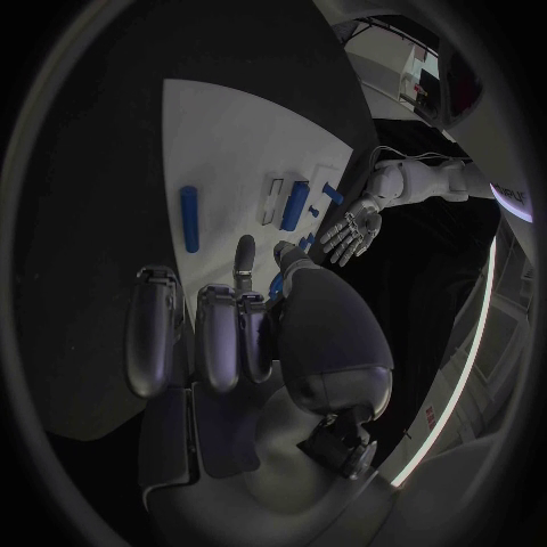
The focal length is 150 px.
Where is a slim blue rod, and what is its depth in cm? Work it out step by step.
Position in the image: (190, 218)
Edge pixels: (188, 186), (190, 252)
Span in the image = √((190 - 188)² + (252 - 186)²) = 66 px
Physical span ≈ 4.6 cm
Distance from the camera = focal length · physical span / span in the image = 150 · 4.6 / 66 = 10.5 cm
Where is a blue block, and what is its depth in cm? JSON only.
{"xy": [294, 205], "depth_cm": 19.1}
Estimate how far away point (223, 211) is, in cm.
14.8
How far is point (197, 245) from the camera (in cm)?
12.8
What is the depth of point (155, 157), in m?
0.08
